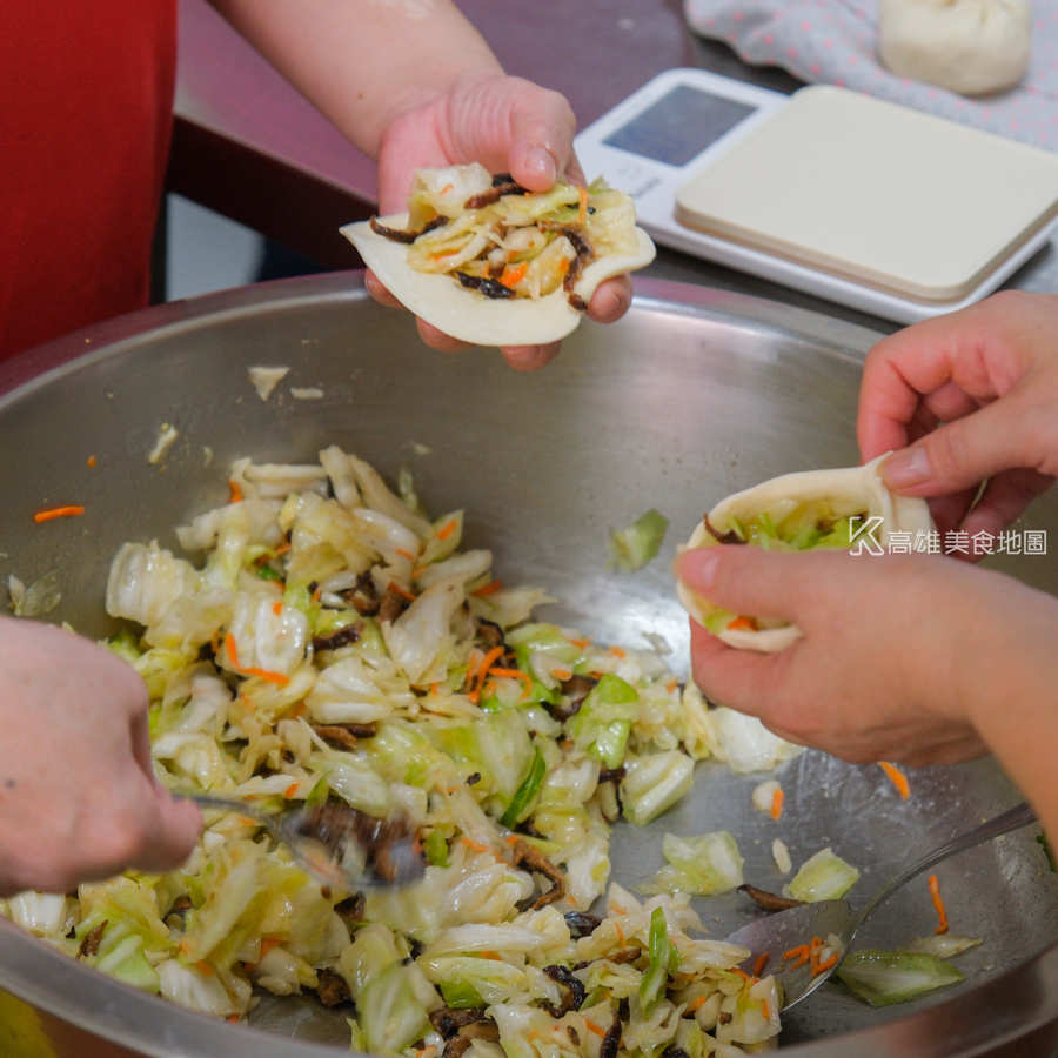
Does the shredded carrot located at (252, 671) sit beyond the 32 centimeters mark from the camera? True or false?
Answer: True.
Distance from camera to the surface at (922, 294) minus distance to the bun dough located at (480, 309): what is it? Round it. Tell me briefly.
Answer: Close to 12 centimeters.
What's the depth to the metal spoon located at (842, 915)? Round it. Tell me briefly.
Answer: 66 centimeters.
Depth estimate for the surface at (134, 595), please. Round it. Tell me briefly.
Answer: Approximately 73 centimeters.
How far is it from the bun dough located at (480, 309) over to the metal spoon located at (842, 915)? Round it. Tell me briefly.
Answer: I'd say 28 centimeters.
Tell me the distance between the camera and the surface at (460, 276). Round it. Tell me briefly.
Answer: About 69 centimeters.
